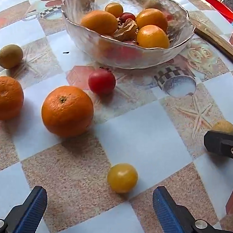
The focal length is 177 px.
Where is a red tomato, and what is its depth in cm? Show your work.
Position in the image: (101, 81)
Edges: (89, 75), (114, 88)
Size in the image = sqrt((114 - 89)^2 + (88 - 75)^2) = 28 px
Real size ≈ 2.3 cm
Depth = focal length * real size / size in the image = 177 * 2.3 / 28 = 14.5 cm
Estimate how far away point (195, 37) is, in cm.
18.6
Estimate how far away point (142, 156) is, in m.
0.14
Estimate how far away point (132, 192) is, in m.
0.13
